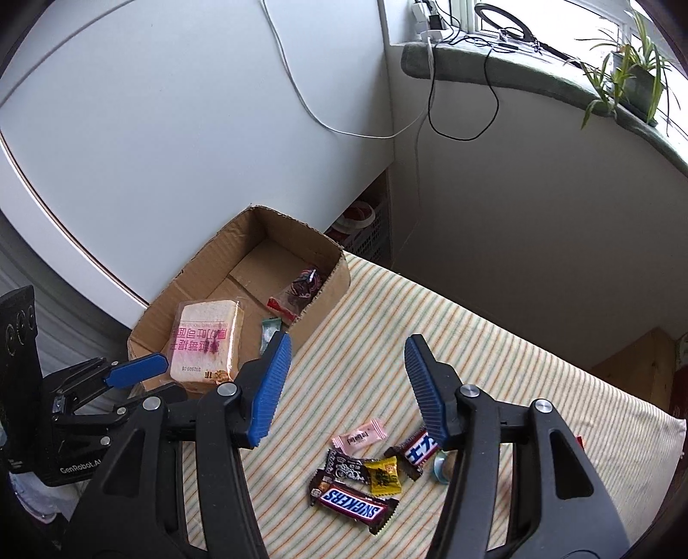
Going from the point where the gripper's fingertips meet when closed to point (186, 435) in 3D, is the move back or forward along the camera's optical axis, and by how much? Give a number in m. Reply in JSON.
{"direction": "back", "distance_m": 0.074}

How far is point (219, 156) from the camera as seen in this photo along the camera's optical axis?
277 mm

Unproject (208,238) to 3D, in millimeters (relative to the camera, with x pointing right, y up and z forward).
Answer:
(-178, 47, 316)

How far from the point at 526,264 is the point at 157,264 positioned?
0.755 m

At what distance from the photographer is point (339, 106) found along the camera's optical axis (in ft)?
1.291

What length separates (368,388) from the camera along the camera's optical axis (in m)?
0.233

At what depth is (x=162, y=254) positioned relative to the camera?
0.872 ft

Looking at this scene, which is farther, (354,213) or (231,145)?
(354,213)

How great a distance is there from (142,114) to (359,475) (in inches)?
15.74

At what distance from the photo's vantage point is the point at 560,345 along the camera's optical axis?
0.642m

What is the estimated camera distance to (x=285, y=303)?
0.265 m

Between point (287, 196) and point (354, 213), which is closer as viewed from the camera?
point (287, 196)

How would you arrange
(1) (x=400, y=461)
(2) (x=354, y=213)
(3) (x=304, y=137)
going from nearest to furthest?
1. (1) (x=400, y=461)
2. (3) (x=304, y=137)
3. (2) (x=354, y=213)

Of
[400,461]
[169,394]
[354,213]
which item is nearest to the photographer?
[169,394]

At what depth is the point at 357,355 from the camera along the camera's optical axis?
254mm

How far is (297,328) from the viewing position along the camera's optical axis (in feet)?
0.745

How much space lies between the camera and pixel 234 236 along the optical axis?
324 millimetres

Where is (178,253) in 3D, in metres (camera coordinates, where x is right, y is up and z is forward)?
(-0.206, 0.025, 0.285)

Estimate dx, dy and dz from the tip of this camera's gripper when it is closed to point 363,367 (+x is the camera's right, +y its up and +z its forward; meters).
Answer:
(0.018, -0.054, 0.117)

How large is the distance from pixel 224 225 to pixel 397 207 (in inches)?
21.49

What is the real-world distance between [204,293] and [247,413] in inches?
11.72

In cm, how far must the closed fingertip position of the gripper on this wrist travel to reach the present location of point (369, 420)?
13.3

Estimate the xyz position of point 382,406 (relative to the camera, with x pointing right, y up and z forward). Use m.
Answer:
(0.036, -0.122, 0.222)

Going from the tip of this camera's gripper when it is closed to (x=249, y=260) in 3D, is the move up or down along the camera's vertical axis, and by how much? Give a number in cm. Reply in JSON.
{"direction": "up", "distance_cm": 5.4}

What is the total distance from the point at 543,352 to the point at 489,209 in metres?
0.416

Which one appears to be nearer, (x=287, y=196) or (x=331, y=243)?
(x=331, y=243)

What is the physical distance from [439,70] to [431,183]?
0.284 meters
